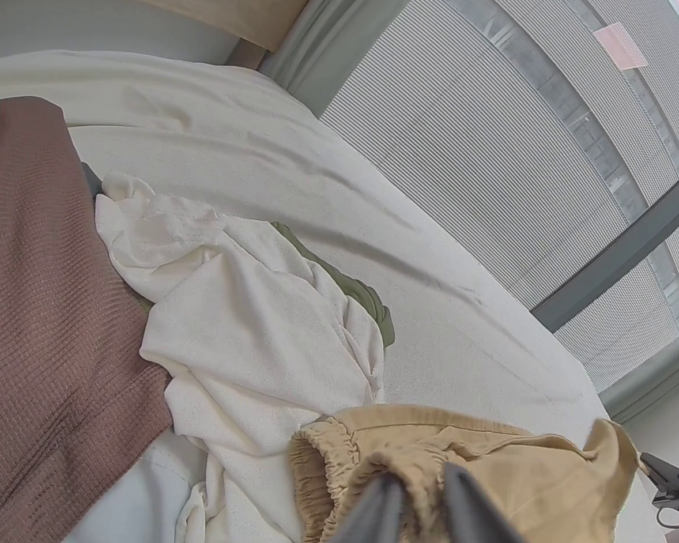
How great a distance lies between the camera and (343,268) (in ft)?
1.236

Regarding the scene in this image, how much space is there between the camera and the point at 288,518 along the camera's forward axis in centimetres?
10.7

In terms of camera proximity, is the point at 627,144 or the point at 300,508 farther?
the point at 627,144

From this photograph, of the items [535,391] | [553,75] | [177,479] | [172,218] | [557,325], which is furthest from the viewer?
[557,325]

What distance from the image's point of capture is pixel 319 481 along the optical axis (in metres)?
0.112

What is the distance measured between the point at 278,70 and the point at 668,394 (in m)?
2.571

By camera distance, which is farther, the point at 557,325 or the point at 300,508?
the point at 557,325

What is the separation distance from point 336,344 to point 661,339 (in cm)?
194.7

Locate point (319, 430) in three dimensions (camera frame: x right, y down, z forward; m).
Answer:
(-0.012, 0.070, 0.123)

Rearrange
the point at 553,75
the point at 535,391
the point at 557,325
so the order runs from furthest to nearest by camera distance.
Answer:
the point at 557,325 → the point at 553,75 → the point at 535,391

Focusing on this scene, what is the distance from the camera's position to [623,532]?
261 millimetres

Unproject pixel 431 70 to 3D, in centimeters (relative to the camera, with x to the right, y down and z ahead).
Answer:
(28.7, -73.3, 94.9)

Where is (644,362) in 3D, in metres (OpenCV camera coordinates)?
(1.676, 0.465, 1.054)

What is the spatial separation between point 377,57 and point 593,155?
0.938 metres

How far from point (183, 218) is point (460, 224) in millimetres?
1130

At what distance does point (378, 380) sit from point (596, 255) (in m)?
1.459

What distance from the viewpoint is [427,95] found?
3.244 ft

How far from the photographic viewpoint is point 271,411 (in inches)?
5.49

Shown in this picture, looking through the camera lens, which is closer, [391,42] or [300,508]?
[300,508]

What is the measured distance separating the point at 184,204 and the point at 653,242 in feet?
5.255

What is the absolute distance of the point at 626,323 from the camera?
3.443 ft

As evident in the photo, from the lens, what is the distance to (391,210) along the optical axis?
0.704 metres

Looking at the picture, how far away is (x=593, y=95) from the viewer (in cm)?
80.4
